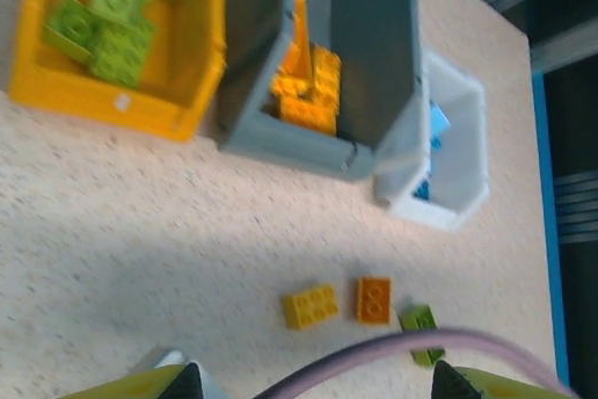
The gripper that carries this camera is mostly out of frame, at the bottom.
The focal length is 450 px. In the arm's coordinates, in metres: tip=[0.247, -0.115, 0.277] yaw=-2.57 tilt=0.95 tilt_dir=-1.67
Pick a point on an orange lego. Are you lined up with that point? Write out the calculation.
Orange lego: pixel (374, 289)
Spot straight below the gripper: (55, 340)
Error right in the picture: about 0.282 m
Error up in the picture: about 0.046 m
Picture right, in the arm's axes = (cos(yaw), sin(yaw)) = (cos(-2.57), sin(-2.57)) = (-0.841, -0.541)
Picture up, in the arm's axes = (-sin(yaw), cos(yaw)) = (0.541, -0.841)
Move = error right * picture right + error up * picture up = 0.282 * (-0.841, -0.541) + 0.046 * (0.541, -0.841) = (-0.212, -0.191) m
Target = tip + move = (0.247, -0.115) + (-0.212, -0.191) = (0.035, -0.306) m
Length of the move = sqrt((-0.212)^2 + (-0.191)^2) = 0.285 m
Lined up (within 0.02 m)? 0.285 >= 0.02, so no
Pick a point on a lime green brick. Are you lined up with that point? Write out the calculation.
Lime green brick: pixel (71, 28)
Spot straight below the gripper: (55, 340)
Error right in the picture: about -0.018 m (measured in the arm's xy plane; from this camera angle, the point appears right of the landing spot)
Error up in the picture: about 0.214 m
Picture right, in the arm's axes = (cos(yaw), sin(yaw)) = (cos(-2.57), sin(-2.57)) = (-0.841, -0.541)
Picture up, in the arm's axes = (-sin(yaw), cos(yaw)) = (0.541, -0.841)
Move = error right * picture right + error up * picture up = -0.018 * (-0.841, -0.541) + 0.214 * (0.541, -0.841) = (0.131, -0.170) m
Target = tip + move = (0.247, -0.115) + (0.131, -0.170) = (0.378, -0.285) m
Length of the move = sqrt(0.131^2 + (-0.170)^2) = 0.215 m
Lined up (within 0.02 m)? 0.215 >= 0.02, so no
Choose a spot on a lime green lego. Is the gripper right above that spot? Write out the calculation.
Lime green lego: pixel (122, 48)
Spot straight below the gripper: (55, 340)
Error right in the picture: about 0.016 m
Error up in the picture: about 0.210 m
Picture right, in the arm's axes = (cos(yaw), sin(yaw)) = (cos(-2.57), sin(-2.57)) = (-0.841, -0.541)
Picture up, in the arm's axes = (-sin(yaw), cos(yaw)) = (0.541, -0.841)
Move = error right * picture right + error up * picture up = 0.016 * (-0.841, -0.541) + 0.210 * (0.541, -0.841) = (0.100, -0.185) m
Target = tip + move = (0.247, -0.115) + (0.100, -0.185) = (0.347, -0.300) m
Length of the move = sqrt(0.100^2 + (-0.185)^2) = 0.210 m
Lined up (within 0.02 m)? 0.210 >= 0.02, so no
